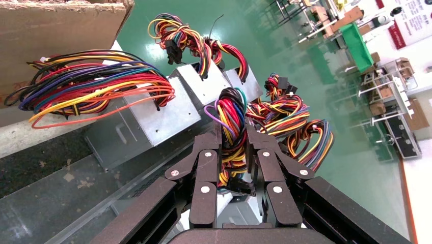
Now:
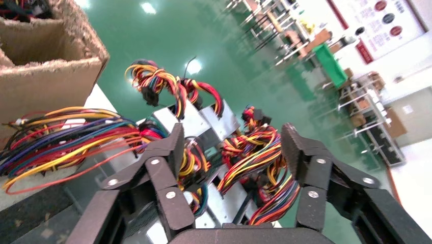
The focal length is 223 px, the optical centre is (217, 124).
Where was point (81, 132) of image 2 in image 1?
[104, 73]
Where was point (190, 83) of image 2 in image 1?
[215, 43]
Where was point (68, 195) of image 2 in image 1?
[87, 145]
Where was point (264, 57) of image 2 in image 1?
[287, 34]
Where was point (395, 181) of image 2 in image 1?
[406, 174]
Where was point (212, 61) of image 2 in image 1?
[232, 32]
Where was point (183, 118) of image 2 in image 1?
[206, 77]
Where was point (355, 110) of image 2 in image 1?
[376, 97]
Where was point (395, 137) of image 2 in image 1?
[414, 130]
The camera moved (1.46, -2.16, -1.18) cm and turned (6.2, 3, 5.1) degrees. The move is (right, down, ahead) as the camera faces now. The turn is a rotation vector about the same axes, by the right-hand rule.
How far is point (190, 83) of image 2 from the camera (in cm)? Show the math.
In image 1: (215, 43)
Lens distortion: small
Corrected for the turn = (215, 43) rotated by (-6.2, -3, -5.1) degrees = (198, 70)
Shift in y = 70 - 83 = -13 px
Pixels from centre = 70 - 124 = -54 px
Depth = (focal length * move down - pixels from centre * move ahead) / shift = (223 * (-2.16) - (-54) * (-1.18)) / (-13) = (-481.68 - 63.72) / (-13) = -545.4 / (-13) = 42.0 cm
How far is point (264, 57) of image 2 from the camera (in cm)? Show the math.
In image 1: (287, 34)
Lens distortion: small
Corrected for the turn = (287, 34) rotated by (-6.2, -3, -5.1) degrees = (265, 57)
Shift in x = 265 - 264 = 1 px, too small to triangulate
Depth ≈ 410.7 cm
